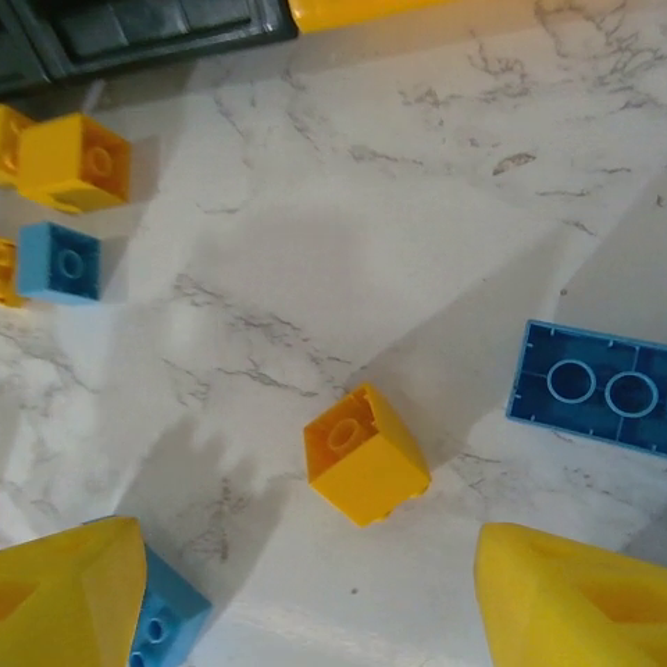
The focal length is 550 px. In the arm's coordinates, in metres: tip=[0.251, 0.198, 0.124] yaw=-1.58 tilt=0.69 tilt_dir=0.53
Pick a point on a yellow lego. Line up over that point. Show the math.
Yellow lego: pixel (367, 466)
Spot straight below the gripper: (427, 487)
Error right in the image: about -0.017 m
Error up in the image: about 0.008 m
Image right, in the arm's axes = (cos(yaw), sin(yaw)) = (cos(-1.58), sin(-1.58)) = (-0.009, -1.000)
Image up, in the arm's axes = (-sin(yaw), cos(yaw)) = (1.000, -0.009)
Move = error right * image right + error up * image up = -0.017 * (-0.009, -1.000) + 0.008 * (1.000, -0.009) = (0.008, 0.017) m
Target = tip + move = (0.251, 0.198) + (0.008, 0.017) = (0.259, 0.215) m
Length of the move = sqrt(0.008^2 + 0.017^2) = 0.019 m
Lined up already (within 0.02 m)? 0.019 < 0.02, so yes
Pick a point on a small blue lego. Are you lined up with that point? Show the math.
Small blue lego: pixel (175, 610)
Spot straight below the gripper: (427, 487)
Error right in the image: about -0.098 m
Error up in the image: about -0.050 m
Image right, in the arm's axes = (cos(yaw), sin(yaw)) = (cos(-1.58), sin(-1.58)) = (-0.009, -1.000)
Image up, in the arm's axes = (-sin(yaw), cos(yaw)) = (1.000, -0.009)
Move = error right * image right + error up * image up = -0.098 * (-0.009, -1.000) + (-0.050) * (1.000, -0.009) = (-0.049, 0.098) m
Target = tip + move = (0.251, 0.198) + (-0.049, 0.098) = (0.202, 0.296) m
Length of the move = sqrt((-0.049)^2 + 0.098^2) = 0.110 m
Lined up (within 0.02 m)? 0.110 >= 0.02, so no
